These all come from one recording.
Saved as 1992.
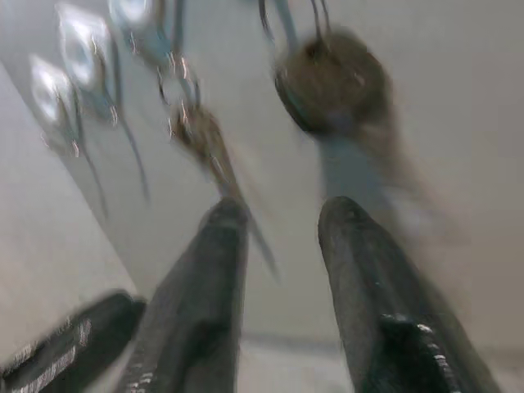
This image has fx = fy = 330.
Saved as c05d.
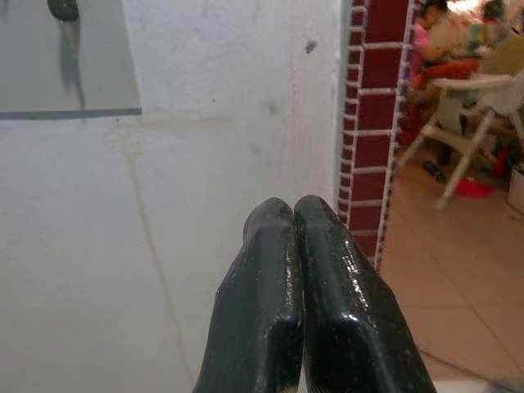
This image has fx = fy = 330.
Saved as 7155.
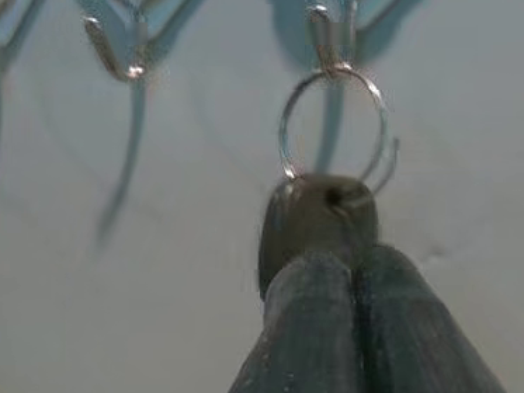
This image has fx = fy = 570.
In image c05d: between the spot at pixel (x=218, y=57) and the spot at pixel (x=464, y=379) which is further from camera the spot at pixel (x=464, y=379)
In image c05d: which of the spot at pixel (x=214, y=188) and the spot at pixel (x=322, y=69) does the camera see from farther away the spot at pixel (x=214, y=188)
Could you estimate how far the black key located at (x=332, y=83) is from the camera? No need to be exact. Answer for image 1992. around 4 inches
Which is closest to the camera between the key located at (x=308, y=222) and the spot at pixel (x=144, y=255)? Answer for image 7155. the key located at (x=308, y=222)
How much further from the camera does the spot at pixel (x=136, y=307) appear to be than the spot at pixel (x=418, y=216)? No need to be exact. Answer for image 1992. around 3 inches
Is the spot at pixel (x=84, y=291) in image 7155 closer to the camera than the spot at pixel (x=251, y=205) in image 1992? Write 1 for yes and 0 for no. 0
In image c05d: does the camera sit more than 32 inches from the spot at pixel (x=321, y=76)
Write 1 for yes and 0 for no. 0
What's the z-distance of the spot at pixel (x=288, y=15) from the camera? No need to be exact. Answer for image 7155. around 5 inches
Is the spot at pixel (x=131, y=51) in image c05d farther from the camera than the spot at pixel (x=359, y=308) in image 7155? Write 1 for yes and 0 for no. 1
